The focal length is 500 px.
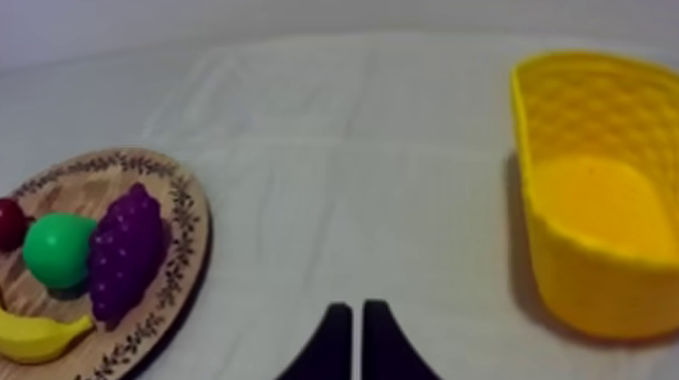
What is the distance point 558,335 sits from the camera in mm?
304

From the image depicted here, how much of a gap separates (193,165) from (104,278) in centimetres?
17.4

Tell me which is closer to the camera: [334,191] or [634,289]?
[634,289]

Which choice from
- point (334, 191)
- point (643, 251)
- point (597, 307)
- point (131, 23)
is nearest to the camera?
point (597, 307)

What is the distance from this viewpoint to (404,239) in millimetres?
381

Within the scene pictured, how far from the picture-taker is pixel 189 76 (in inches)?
24.11

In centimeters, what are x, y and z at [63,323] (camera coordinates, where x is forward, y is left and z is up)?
(34.7, 22.5, -10.5)

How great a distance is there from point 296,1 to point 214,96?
0.176 metres

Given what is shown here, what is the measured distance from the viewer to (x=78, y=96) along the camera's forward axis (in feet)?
2.039

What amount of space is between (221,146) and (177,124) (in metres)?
0.080

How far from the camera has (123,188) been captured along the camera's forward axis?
0.459m

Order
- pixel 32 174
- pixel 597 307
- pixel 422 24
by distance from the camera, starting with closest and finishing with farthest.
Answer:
pixel 597 307 < pixel 32 174 < pixel 422 24

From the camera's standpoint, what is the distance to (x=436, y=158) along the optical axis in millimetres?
448

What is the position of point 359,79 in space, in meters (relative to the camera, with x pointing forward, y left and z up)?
(0.557, -0.022, 0.125)

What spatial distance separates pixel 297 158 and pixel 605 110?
0.940ft

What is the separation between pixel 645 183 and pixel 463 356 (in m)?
0.247

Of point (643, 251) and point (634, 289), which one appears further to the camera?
point (643, 251)

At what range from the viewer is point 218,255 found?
39.0cm

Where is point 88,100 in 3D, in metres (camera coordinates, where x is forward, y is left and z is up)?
(0.607, 0.341, 0.122)

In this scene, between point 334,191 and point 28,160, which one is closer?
point 334,191

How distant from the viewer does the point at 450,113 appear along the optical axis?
0.493 meters

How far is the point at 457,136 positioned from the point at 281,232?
19.2 cm

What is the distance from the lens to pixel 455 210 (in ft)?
1.307
